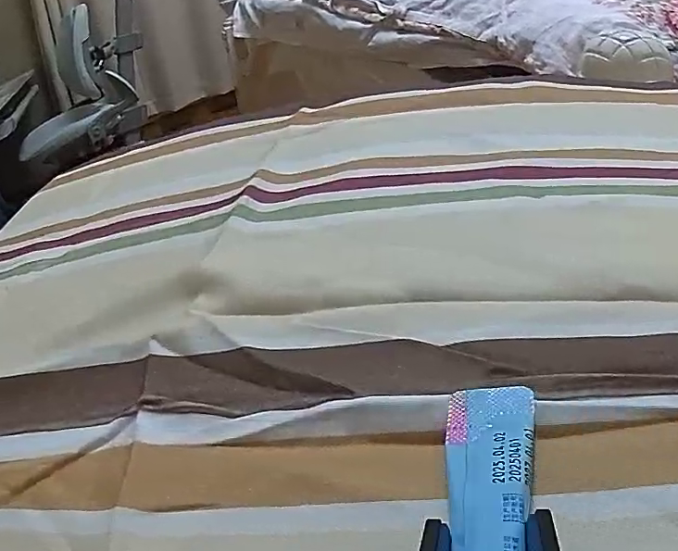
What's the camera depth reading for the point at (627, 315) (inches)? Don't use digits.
seven inches
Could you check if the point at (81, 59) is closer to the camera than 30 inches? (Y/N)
N
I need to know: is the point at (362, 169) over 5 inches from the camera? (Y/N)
Y
